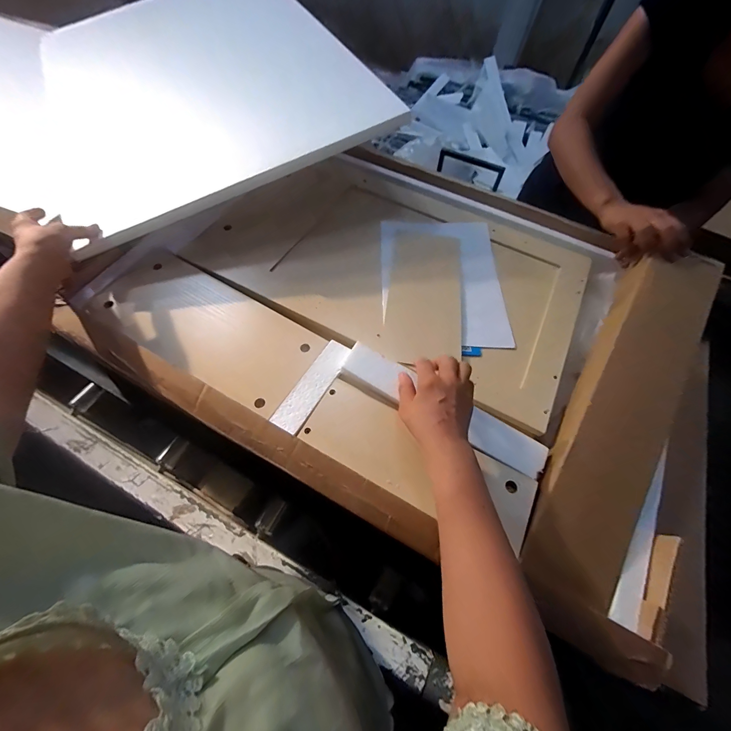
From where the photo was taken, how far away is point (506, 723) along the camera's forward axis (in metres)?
0.200

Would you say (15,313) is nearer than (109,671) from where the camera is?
No

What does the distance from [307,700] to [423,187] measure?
0.780 meters

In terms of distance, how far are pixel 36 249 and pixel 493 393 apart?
0.637 m

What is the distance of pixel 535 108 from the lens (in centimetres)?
182.9

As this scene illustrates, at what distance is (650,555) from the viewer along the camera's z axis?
381 mm

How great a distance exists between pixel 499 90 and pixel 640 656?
8.117 ft

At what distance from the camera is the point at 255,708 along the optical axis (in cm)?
18.4

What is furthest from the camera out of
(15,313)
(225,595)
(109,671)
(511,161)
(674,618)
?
(511,161)

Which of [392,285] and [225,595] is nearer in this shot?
[225,595]

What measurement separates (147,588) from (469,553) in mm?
255

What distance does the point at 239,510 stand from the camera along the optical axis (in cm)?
55.0

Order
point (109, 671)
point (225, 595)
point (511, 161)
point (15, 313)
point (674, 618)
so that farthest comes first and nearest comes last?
point (511, 161), point (674, 618), point (15, 313), point (225, 595), point (109, 671)

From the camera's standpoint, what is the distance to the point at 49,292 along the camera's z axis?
1.313ft

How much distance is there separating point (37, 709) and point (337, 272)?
54.3 centimetres

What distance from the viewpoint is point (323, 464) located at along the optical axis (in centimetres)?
38.5

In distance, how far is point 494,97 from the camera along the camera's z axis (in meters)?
1.878

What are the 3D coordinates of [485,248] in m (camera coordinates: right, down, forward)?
(0.228, -0.223, 0.632)

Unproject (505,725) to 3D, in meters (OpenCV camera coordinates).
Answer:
(0.084, 0.216, 0.199)

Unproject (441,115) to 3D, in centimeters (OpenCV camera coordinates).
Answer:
(44.7, -147.2, 195.3)

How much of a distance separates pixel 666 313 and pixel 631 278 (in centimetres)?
12.0

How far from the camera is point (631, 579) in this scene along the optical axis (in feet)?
1.238

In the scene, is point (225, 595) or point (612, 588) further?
point (612, 588)
